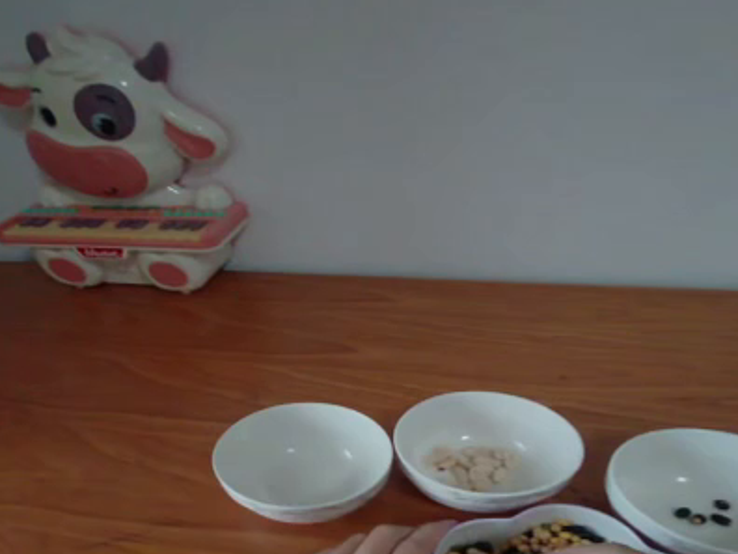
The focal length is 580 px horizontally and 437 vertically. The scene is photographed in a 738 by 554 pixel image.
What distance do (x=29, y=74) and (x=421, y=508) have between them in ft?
2.11

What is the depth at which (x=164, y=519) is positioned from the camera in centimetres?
35.2

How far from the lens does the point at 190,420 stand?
0.47 metres

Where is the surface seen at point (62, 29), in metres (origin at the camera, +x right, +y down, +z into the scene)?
(-0.283, -0.282, 0.623)

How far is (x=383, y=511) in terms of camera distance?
0.36m

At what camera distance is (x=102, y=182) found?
672mm

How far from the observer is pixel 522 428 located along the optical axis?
1.281 feet

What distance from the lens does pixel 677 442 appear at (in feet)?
1.18

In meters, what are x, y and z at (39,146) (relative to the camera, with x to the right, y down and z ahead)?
(-0.350, -0.173, 0.668)

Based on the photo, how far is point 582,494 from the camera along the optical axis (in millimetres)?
378

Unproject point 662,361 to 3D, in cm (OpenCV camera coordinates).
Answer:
(25.8, 10.0, 53.0)

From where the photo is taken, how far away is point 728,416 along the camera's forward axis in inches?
18.04

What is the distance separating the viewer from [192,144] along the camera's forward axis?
660mm
